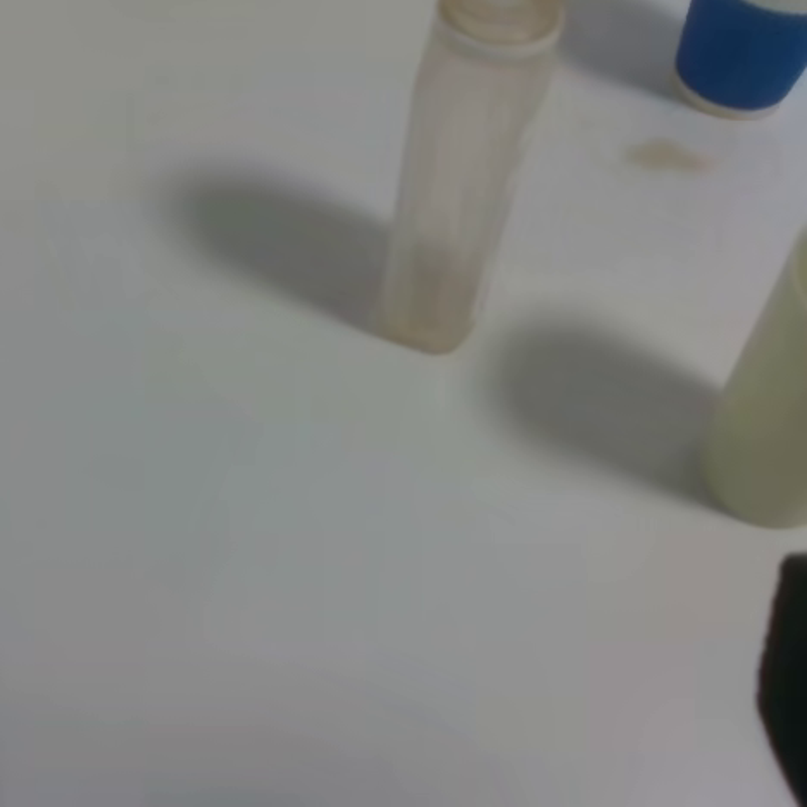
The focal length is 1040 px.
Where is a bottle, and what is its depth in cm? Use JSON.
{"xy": [487, 66], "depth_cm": 34.3}
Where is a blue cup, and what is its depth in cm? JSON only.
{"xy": [744, 47], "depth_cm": 51.3}
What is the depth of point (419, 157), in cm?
38.0
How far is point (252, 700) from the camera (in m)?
0.34
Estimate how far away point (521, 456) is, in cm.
41.3
